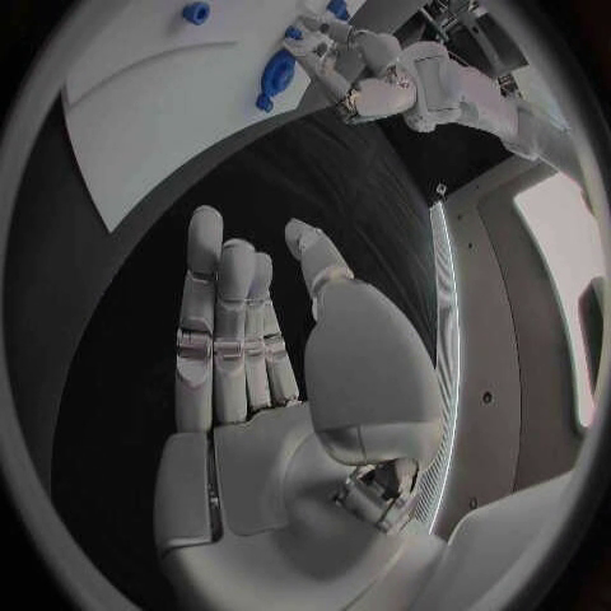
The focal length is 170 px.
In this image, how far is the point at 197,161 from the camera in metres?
0.177

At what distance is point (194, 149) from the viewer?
152mm

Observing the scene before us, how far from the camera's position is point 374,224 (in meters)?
1.111

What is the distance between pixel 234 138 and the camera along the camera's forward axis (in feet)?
0.698
